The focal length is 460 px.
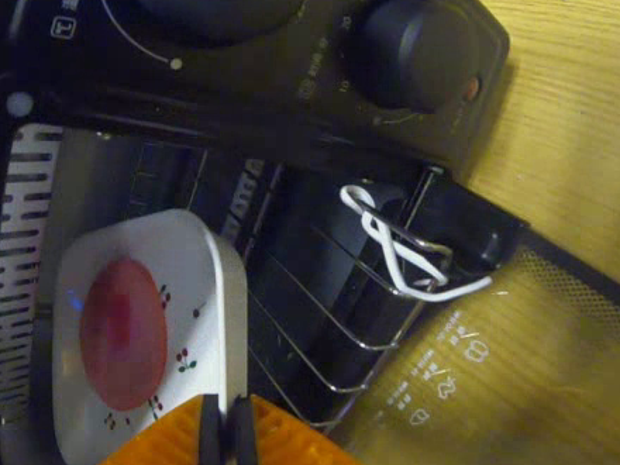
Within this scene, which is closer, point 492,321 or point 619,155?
point 619,155

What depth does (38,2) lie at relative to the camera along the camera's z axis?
6.3 centimetres

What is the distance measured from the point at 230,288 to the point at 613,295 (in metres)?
0.14

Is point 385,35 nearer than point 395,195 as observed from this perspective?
Yes

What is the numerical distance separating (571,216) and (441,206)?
0.189 ft

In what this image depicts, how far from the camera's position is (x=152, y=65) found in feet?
0.27

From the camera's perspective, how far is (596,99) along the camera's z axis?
0.487ft

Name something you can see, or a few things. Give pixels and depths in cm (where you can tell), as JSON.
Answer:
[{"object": "toaster oven", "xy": [164, 107], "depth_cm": 9.2}, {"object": "plate", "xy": [164, 278]}]

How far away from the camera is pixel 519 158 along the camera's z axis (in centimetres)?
17.8

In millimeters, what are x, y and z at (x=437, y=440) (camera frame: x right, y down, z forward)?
(64, 111, 192)

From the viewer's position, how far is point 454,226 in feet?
0.49

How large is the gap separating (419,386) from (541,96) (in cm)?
15.7

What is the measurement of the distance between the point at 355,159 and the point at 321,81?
0.03 m

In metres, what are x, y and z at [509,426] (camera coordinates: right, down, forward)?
(0.088, 0.093, 0.167)

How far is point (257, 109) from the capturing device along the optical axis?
104 millimetres

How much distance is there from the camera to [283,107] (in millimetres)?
107

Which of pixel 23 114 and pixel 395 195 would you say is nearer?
pixel 23 114

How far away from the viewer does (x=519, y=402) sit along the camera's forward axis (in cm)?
16.6
